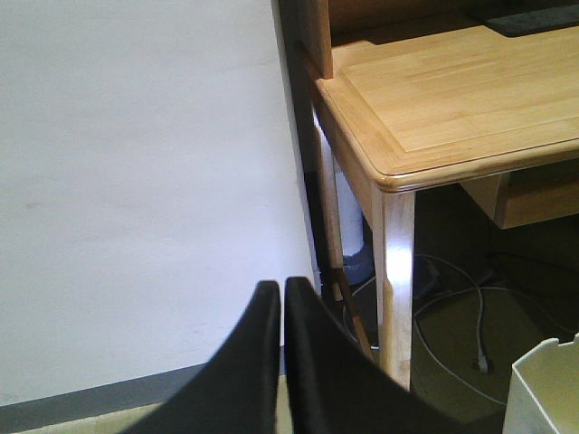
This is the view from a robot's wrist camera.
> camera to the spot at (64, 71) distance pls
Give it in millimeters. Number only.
657
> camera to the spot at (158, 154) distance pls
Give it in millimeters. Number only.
751
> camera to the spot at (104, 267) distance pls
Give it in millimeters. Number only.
858
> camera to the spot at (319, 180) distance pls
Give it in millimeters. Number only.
1117
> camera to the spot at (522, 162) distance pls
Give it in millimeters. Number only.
475
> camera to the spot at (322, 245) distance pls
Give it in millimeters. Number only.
1262
